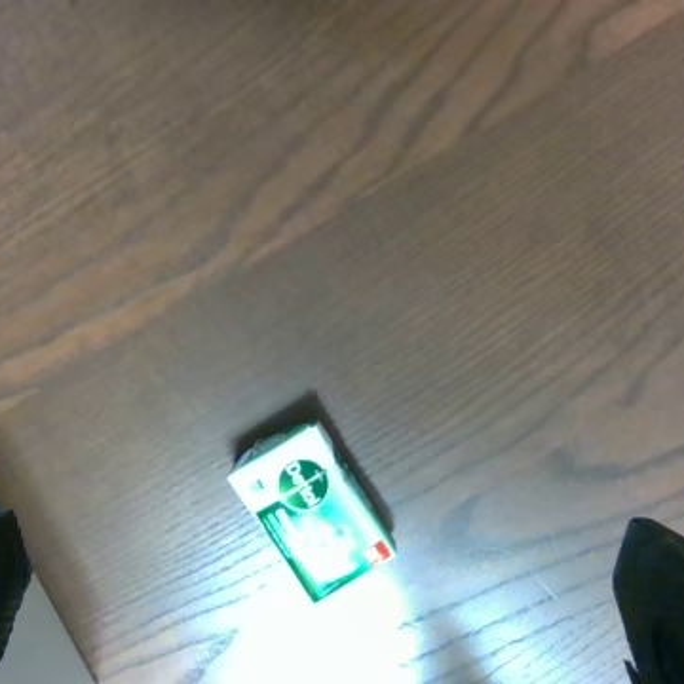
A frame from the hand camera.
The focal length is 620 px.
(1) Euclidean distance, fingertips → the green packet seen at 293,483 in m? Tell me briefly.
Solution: Approximately 0.237 metres.
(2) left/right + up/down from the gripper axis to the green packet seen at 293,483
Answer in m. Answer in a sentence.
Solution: It's 0.011 metres to the left and 0.135 metres down in the gripper's frame.
